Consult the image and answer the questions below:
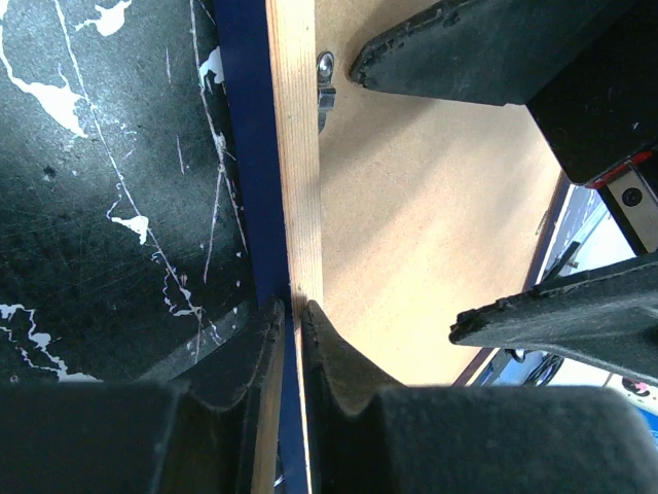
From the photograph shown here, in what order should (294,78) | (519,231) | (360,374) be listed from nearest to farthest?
(360,374) → (294,78) → (519,231)

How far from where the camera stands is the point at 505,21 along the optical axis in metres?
0.13

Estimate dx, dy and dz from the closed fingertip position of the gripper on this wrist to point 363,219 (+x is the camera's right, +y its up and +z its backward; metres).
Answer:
(0.026, 0.030, -0.027)

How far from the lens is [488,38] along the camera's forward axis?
0.13 metres

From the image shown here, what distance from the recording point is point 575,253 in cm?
67.6

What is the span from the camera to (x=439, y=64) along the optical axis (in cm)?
13.6

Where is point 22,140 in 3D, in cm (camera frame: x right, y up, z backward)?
(-6.0, 2.1, -8.2)

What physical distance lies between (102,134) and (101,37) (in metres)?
0.02

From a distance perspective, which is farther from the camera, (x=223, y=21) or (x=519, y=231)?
(x=519, y=231)

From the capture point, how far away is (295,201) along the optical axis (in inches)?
4.81

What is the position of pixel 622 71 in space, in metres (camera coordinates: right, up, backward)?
(0.090, 0.054, -0.143)

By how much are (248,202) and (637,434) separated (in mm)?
110

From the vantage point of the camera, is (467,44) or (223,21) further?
(467,44)

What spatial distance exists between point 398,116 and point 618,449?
0.474 feet

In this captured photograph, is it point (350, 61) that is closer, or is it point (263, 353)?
point (263, 353)

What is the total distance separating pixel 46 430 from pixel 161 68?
0.289 ft

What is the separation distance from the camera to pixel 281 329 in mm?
132

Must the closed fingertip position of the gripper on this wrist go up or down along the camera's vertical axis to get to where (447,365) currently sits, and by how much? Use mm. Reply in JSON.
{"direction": "down", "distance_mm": 76}

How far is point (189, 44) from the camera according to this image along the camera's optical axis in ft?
0.33

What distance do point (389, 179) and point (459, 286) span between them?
0.15 meters

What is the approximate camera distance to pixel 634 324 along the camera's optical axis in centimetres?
11.2

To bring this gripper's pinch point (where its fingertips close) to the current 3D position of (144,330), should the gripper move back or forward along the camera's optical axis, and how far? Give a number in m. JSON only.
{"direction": "back", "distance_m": 0.025}

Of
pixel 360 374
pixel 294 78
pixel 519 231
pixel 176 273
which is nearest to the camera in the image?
pixel 360 374

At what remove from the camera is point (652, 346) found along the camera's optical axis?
123mm

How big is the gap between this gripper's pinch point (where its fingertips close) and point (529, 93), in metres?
0.11

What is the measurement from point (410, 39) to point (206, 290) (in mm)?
94

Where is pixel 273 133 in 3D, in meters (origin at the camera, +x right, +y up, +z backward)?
(-0.014, 0.028, -0.109)
